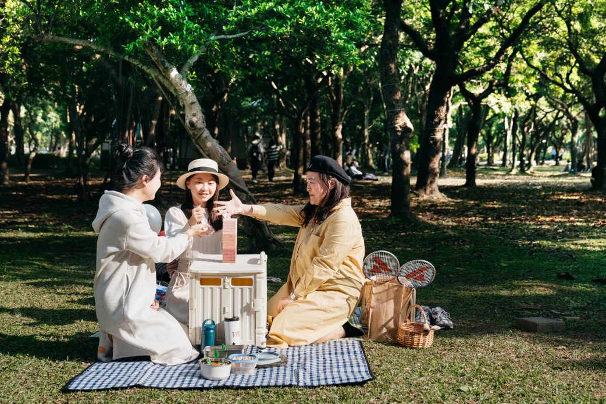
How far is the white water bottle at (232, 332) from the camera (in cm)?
493.8
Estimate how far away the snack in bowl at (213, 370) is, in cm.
455.5
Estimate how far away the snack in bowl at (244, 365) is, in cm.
470.3
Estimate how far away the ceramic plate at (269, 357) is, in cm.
492.2
